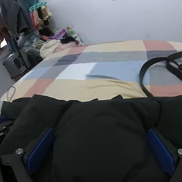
* **farther from viewpoint the spot at x=85, y=14 vs the spot at x=173, y=23:** the spot at x=85, y=14
* **Distance (the spot at x=108, y=56, the spot at x=59, y=15):** 181 cm
* **farthest of the spot at x=133, y=19 and the spot at x=124, y=38:** the spot at x=124, y=38
